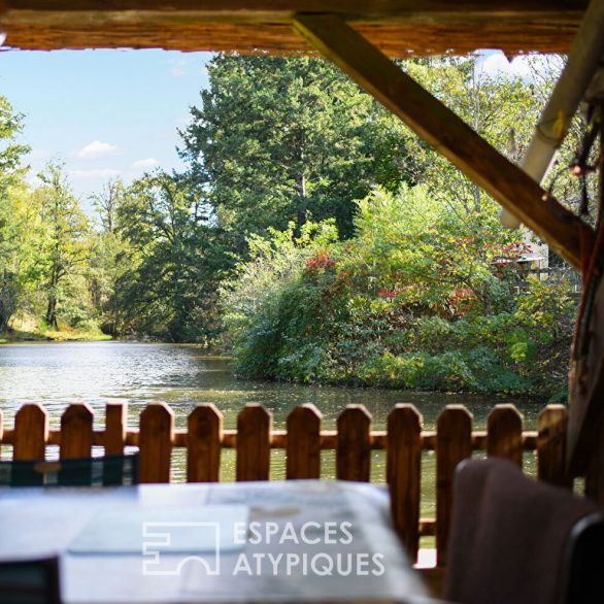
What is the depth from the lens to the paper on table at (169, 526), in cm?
182.9
